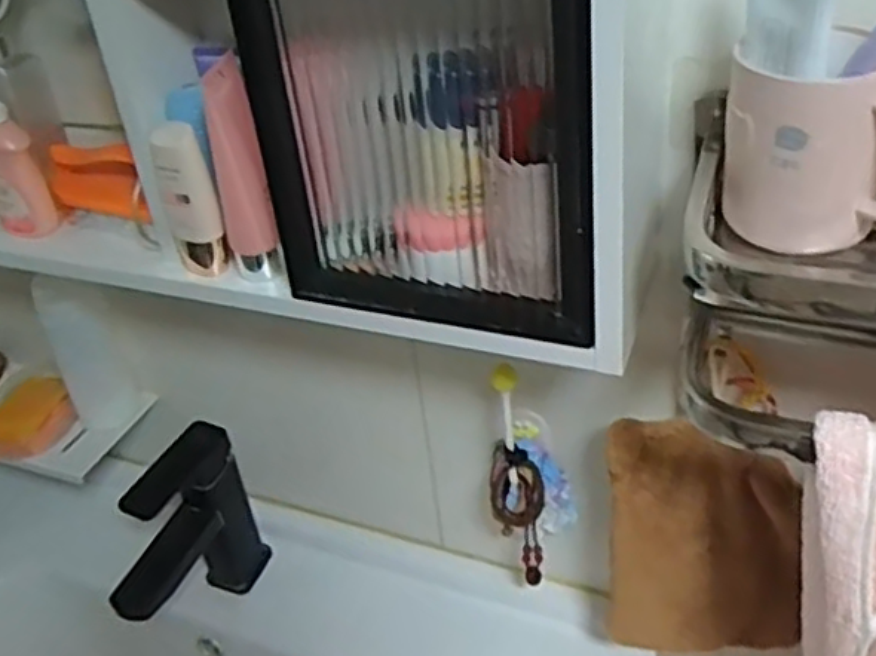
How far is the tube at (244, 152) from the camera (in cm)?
55.9
